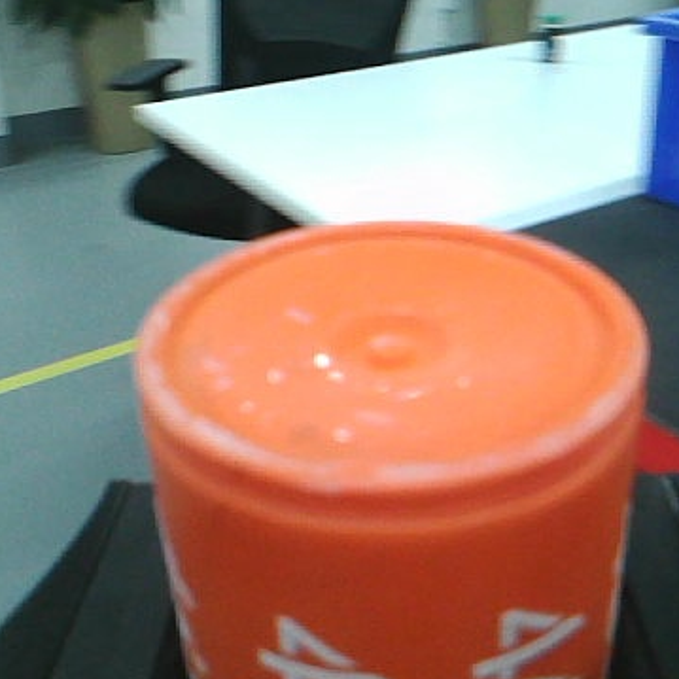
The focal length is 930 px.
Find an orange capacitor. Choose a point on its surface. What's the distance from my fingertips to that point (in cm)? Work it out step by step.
Where the fingertips would meet: at (389, 517), depth ≈ 12.0 cm
Orange capacitor: at (390, 488), depth ≈ 7.0 cm
Ahead = object depth - fingertip depth = 7.0 - 12.0 = -5.0 cm
Right of the fingertips ≈ 0.0 cm
Down from the fingertips ≈ -1.5 cm
Total distance = sqrt(ahead^2 + right^2 + down^2) = sqrt((-5.0)^2 + 0.0^2 + (-1.5)^2) = 5.2 cm
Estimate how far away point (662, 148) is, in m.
0.928
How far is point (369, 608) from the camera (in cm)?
7.4
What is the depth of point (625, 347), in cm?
8.3
